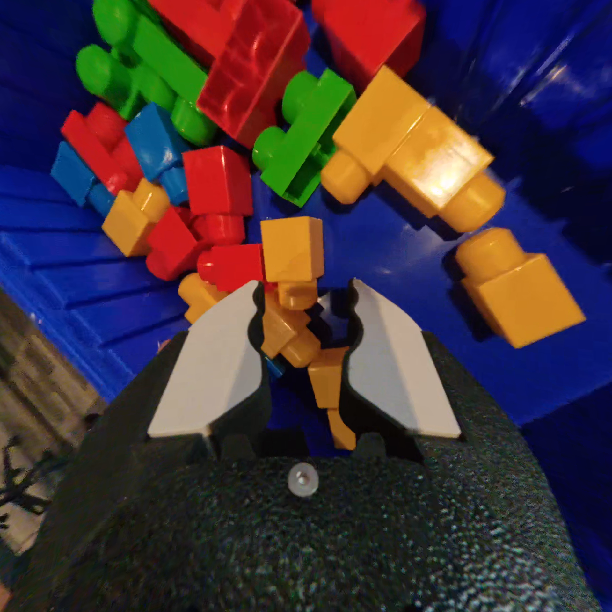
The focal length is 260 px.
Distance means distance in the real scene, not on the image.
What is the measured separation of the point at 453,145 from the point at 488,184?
1.01 inches

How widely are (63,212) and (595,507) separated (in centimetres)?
36.9

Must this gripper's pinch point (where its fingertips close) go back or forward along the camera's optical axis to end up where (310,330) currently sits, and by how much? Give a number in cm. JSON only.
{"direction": "forward", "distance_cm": 5.7}

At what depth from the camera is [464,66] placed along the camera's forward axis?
0.453 feet

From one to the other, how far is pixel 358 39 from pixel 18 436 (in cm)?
312.8

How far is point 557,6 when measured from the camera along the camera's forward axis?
91 millimetres

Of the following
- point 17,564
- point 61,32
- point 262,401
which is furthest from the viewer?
point 17,564

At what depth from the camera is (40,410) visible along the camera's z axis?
180.8 cm

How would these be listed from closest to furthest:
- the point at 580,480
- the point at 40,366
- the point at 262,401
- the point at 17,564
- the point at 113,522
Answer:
the point at 113,522 < the point at 262,401 < the point at 580,480 < the point at 17,564 < the point at 40,366

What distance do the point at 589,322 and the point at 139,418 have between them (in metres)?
0.222

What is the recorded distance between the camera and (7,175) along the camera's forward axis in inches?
7.14

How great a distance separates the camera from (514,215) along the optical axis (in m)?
0.147

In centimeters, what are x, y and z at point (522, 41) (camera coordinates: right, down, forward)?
(9.3, -11.3, 11.0)

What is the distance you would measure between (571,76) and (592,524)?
0.200 m

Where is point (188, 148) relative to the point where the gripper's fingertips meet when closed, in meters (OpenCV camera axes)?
(-0.083, -0.101, 0.040)

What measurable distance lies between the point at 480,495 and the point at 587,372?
17.0 centimetres

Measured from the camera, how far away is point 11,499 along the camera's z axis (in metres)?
1.787

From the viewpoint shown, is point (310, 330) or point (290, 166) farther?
point (310, 330)

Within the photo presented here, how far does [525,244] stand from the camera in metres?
0.148

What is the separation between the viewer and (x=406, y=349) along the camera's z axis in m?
0.083

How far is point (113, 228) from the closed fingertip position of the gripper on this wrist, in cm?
16.5

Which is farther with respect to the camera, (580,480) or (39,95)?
(39,95)

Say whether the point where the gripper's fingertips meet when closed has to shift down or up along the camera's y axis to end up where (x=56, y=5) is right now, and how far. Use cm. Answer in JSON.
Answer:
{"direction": "up", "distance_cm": 16.3}

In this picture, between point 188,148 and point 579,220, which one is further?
point 188,148

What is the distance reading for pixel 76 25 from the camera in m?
0.160

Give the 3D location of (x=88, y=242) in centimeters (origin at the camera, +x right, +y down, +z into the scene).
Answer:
(-16.0, -4.7, 18.9)

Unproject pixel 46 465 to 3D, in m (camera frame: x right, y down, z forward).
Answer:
(-1.889, 1.162, 1.866)
